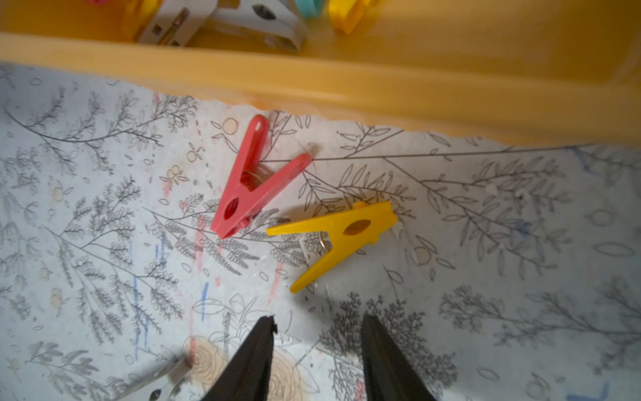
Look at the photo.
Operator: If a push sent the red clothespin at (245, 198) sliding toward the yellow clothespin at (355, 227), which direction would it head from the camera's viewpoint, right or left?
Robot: right
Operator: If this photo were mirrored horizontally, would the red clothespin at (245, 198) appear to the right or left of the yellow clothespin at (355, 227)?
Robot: right
